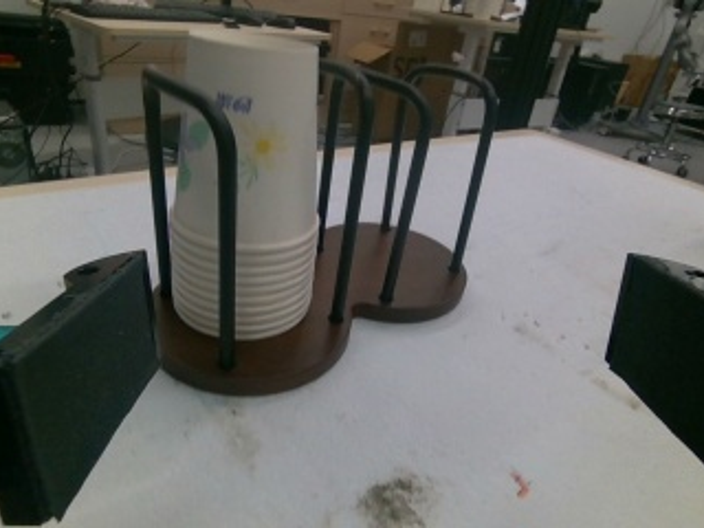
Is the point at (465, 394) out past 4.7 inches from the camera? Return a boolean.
true

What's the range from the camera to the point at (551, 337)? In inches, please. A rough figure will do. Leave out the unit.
11

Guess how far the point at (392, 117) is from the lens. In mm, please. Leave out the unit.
2625

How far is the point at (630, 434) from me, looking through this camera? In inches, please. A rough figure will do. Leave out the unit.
9

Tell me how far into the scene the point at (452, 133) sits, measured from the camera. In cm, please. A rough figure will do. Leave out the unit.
235

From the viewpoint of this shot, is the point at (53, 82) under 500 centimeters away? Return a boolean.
true

